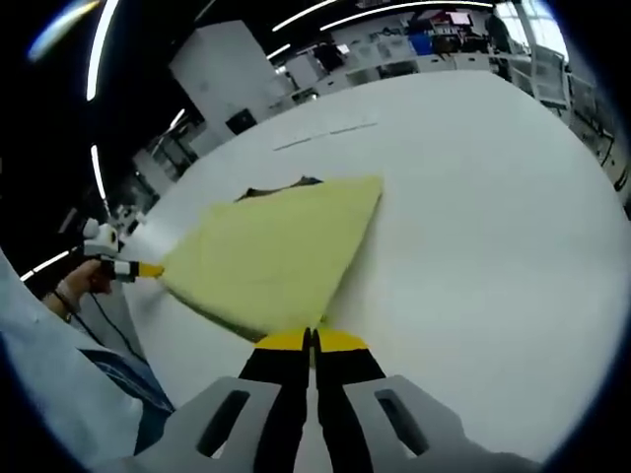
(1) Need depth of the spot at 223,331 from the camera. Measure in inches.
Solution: Around 7.7 in.
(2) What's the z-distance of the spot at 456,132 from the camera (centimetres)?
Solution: 23.5 cm or so.
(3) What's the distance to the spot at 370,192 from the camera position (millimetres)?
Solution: The camera is 224 mm from the spot at 370,192.
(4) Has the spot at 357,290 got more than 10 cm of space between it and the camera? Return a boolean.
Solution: true
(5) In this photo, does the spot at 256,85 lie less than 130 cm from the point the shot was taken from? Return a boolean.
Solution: false
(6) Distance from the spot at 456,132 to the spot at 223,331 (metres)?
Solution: The distance is about 0.417 m.
